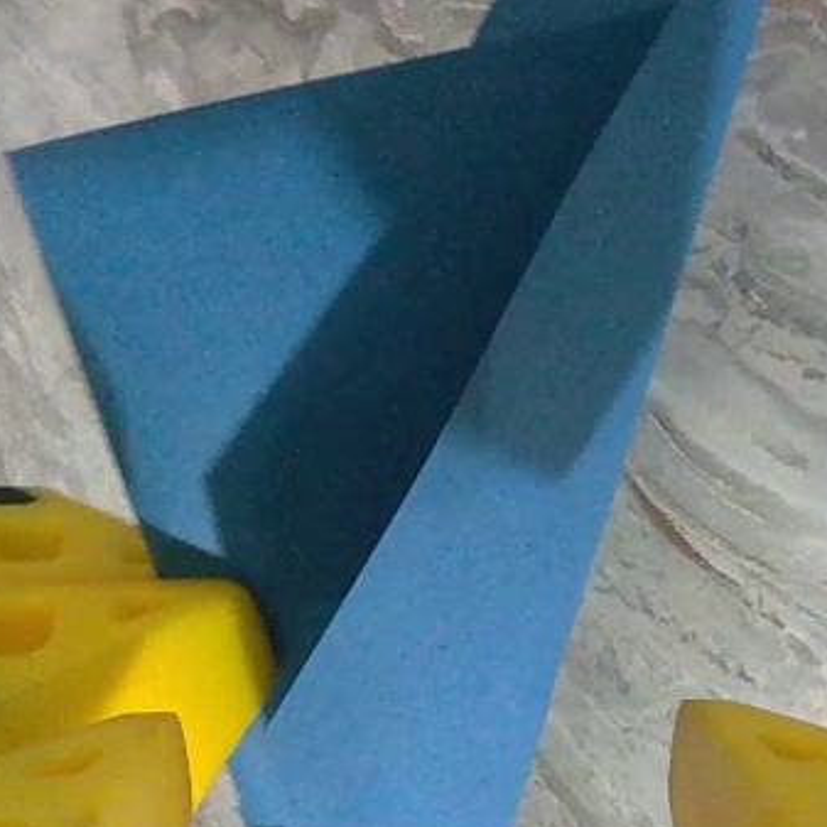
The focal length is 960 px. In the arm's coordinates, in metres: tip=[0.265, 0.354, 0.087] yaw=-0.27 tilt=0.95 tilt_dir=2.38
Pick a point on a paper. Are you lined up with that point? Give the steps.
Paper: at (364, 303)
Spot straight below the gripper: (798, 621)
Offset right in the image: about -0.017 m
Offset up in the image: about 0.044 m
Image right, in the arm's axes = (cos(yaw), sin(yaw)) = (cos(-0.27), sin(-0.27)) = (0.964, -0.267)
Image up, in the arm's axes = (-sin(yaw), cos(yaw)) = (0.267, 0.964)
Move = offset right * image right + offset up * image up = -0.017 * (0.964, -0.267) + 0.044 * (0.267, 0.964) = (-0.005, 0.047) m
Target = tip + move = (0.265, 0.354) + (-0.005, 0.047) = (0.260, 0.401) m
Length of the move = sqrt((-0.005)^2 + 0.047^2) = 0.047 m
Lined up (within 0.02 m)? 0.047 >= 0.02, so no
